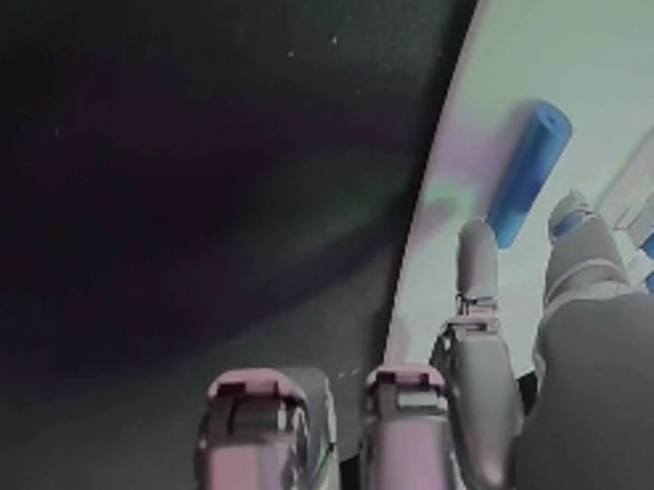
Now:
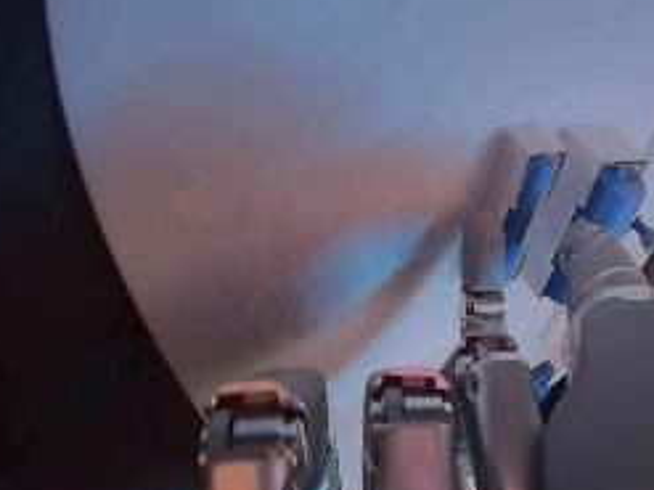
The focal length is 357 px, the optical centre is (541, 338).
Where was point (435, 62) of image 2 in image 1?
[650, 75]
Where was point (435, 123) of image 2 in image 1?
[633, 109]
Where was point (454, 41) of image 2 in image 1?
out of view
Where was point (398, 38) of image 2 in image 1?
[642, 55]
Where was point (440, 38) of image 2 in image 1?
out of view
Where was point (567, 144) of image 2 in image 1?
out of view
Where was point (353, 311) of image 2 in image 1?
[533, 213]
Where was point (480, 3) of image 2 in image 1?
out of view
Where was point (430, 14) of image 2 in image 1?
out of view
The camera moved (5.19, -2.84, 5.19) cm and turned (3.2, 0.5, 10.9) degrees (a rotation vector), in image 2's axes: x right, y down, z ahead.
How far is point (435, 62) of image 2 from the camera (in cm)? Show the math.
In image 1: (650, 75)
Lens distortion: too large to triangulate
Depth ≈ 7.6 cm
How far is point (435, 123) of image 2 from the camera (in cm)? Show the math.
In image 1: (633, 109)
Lens distortion: too large to triangulate
Depth ≈ 8.8 cm
